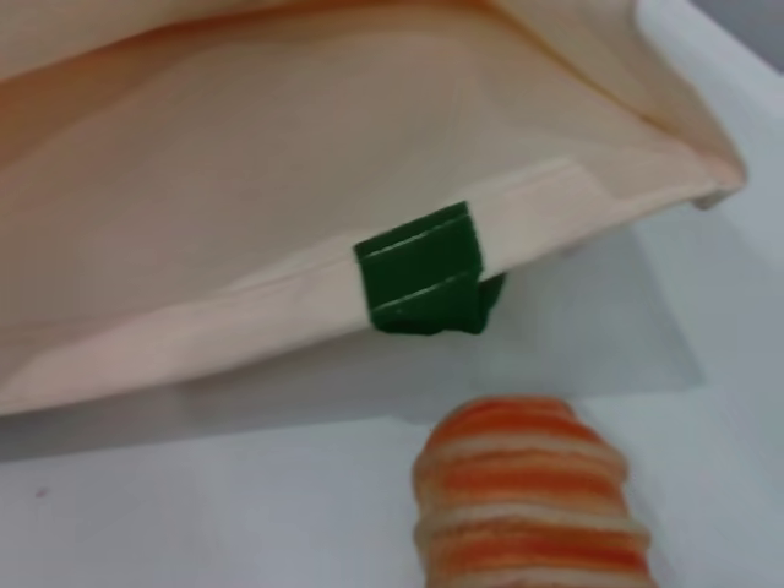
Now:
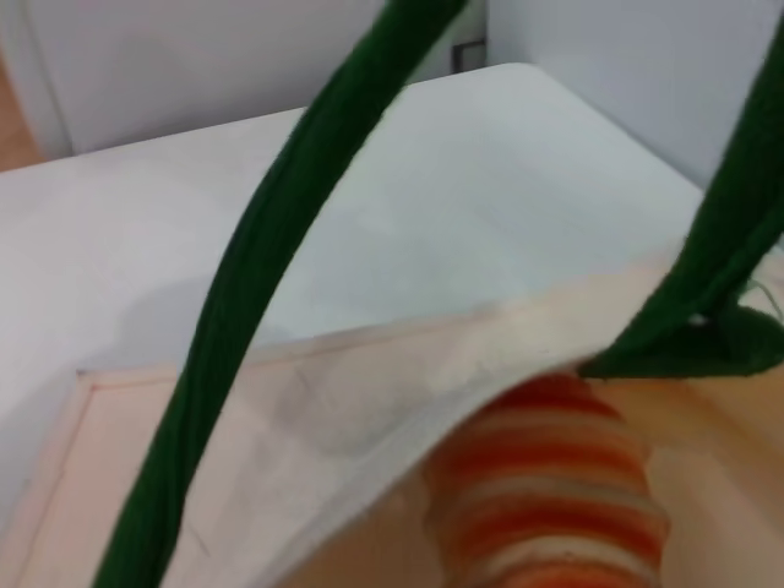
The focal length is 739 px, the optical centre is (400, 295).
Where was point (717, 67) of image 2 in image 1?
out of view
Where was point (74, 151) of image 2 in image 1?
out of view
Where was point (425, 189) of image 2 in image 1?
out of view
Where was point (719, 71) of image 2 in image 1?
out of view
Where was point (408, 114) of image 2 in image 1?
out of view
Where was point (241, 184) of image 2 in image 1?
out of view
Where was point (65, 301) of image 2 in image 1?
out of view
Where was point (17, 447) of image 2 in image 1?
out of view
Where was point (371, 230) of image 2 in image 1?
out of view
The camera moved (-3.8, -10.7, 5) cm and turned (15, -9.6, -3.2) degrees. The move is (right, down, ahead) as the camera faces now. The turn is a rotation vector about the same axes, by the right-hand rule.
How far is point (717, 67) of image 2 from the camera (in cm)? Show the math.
Match in image 1: out of view, so can't triangulate
Depth ≈ 51.3 cm
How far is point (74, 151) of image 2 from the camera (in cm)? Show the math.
Match in image 1: out of view, so can't triangulate
Depth ≈ 64.8 cm
